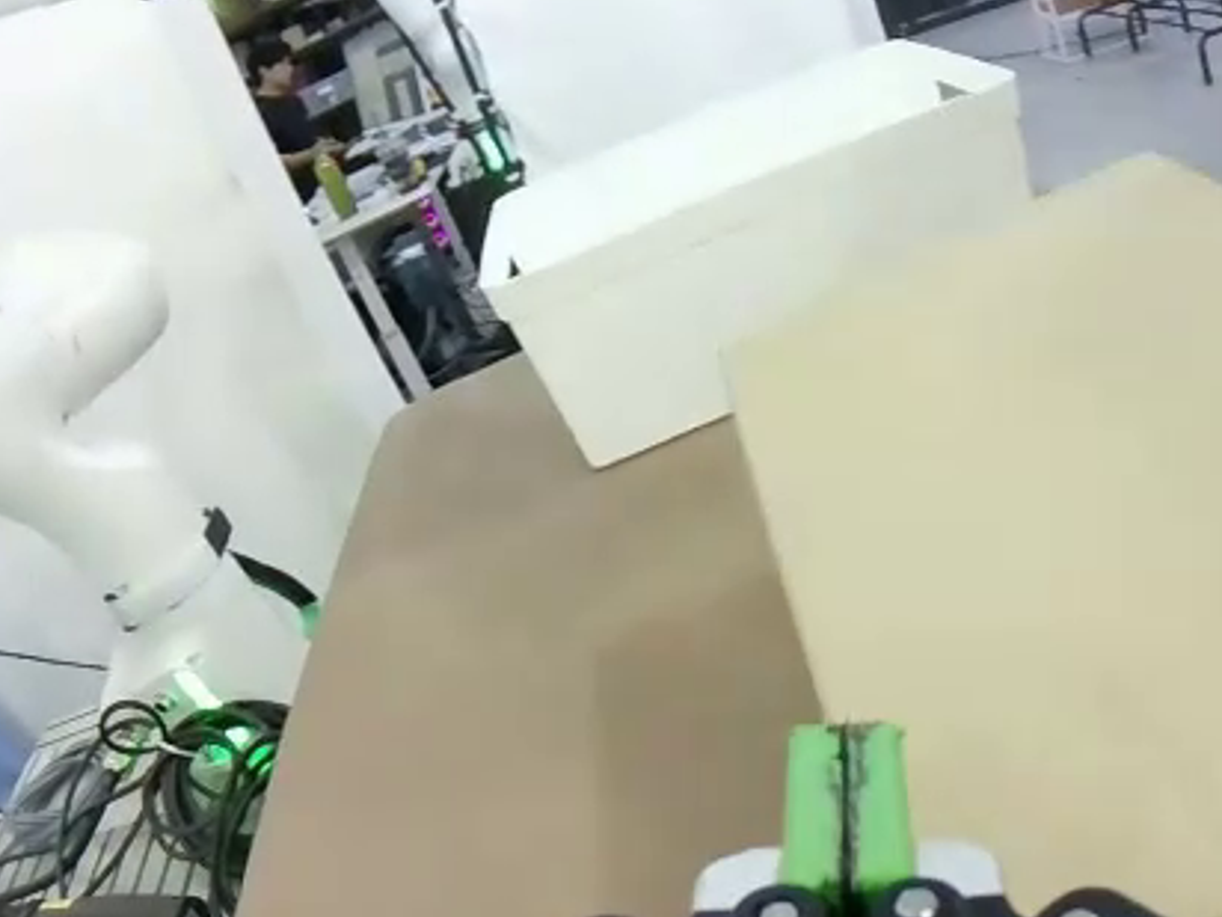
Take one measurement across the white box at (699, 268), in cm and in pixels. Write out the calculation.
Actual size ≈ 31.4 cm
Edges: (524, 344), (1018, 132)
Apparent size = √((1018 - 524)² + (344 - 132)²) = 538 px
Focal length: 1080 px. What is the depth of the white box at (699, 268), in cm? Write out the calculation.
Depth = focal length × actual size / apparent size = 1080 × 31.4 / 538 = 63.0 cm
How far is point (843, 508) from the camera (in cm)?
30.0
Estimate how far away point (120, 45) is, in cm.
101.0
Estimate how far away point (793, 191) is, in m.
0.601
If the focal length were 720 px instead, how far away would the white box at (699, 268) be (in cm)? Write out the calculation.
Depth = focal length × actual size / apparent size = 720 × 31.4 / 538 = 42.0 cm
